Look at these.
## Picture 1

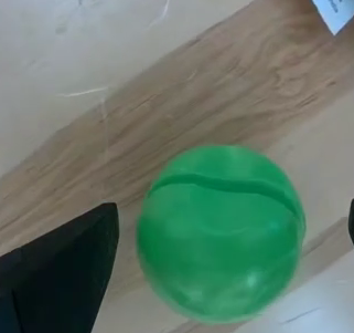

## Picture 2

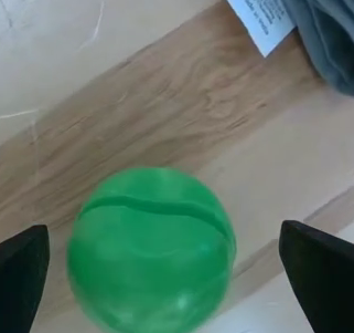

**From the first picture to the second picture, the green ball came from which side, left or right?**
right

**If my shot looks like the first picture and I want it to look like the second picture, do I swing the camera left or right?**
right

